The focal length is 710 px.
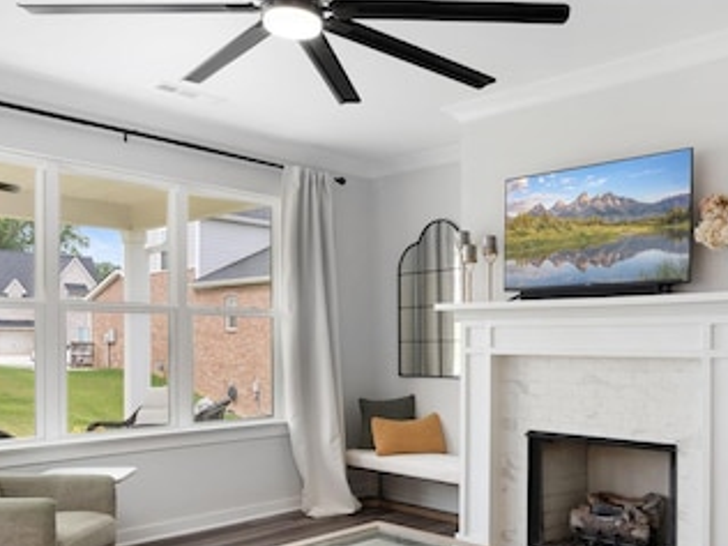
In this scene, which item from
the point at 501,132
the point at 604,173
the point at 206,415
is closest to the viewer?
the point at 604,173

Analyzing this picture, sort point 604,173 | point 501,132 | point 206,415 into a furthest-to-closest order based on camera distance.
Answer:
point 206,415, point 501,132, point 604,173

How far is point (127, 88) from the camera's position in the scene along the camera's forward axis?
4.39 meters

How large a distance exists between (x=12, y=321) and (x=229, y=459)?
156 centimetres

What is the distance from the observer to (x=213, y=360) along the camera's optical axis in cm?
514

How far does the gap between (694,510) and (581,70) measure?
230cm

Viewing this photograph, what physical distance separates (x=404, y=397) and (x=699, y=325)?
2814mm

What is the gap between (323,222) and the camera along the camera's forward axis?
545 cm

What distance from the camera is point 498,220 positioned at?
4140mm

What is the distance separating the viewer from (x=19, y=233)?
4.46 metres

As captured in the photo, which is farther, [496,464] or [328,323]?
[328,323]

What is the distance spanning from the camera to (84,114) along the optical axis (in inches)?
180

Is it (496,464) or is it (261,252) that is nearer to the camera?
(496,464)

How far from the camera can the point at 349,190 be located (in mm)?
5835

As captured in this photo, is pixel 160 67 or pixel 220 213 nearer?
pixel 160 67

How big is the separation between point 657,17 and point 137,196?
3.37m

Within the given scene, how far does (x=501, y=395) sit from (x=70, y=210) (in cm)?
282

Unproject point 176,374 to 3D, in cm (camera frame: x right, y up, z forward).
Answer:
(-122, -69, 493)

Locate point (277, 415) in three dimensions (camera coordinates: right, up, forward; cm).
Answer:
(-62, -107, 533)

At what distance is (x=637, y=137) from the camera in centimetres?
352

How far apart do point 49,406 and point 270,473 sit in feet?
4.96

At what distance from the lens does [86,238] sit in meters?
4.71

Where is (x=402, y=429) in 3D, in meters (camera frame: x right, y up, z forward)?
(0.29, -1.15, 5.11)
